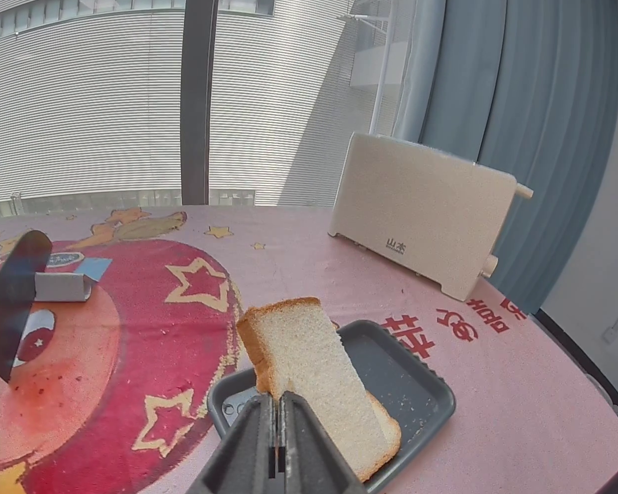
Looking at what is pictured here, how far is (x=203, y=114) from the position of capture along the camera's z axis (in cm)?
61.5

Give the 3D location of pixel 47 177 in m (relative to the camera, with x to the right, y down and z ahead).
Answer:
(-0.805, -0.242, 0.555)

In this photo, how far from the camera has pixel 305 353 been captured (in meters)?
0.095

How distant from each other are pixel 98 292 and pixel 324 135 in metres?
0.742

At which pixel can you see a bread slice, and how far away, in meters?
[301, 357], 0.093 meters

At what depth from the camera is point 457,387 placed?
0.191 metres

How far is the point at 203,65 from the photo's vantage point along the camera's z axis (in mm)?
547

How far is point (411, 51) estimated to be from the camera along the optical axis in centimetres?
64.2

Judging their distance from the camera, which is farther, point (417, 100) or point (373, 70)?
point (373, 70)

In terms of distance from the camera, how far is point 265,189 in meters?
0.805

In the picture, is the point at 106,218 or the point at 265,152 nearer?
the point at 106,218

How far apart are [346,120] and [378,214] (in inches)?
21.63

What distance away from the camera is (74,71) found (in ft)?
1.512

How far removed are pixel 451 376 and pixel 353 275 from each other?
0.521ft

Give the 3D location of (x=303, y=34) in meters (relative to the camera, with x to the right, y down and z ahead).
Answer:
(0.004, -0.592, 0.613)

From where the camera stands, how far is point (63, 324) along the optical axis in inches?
6.15

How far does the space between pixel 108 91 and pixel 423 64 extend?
847mm

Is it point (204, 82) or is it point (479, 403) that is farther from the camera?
point (204, 82)
